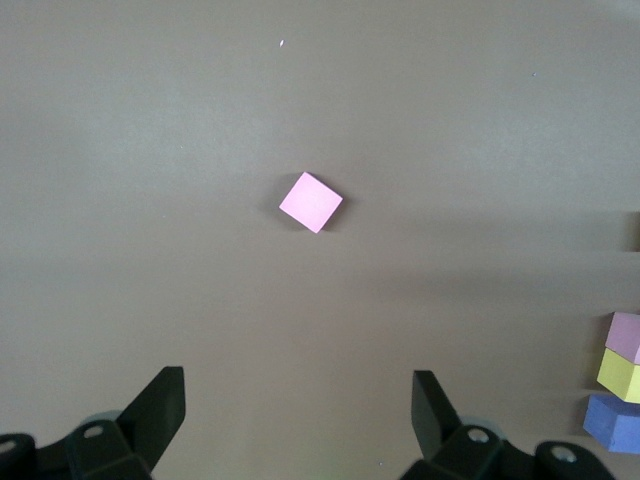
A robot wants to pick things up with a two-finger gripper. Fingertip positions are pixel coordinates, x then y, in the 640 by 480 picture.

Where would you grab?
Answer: [[287, 184], [335, 218]]

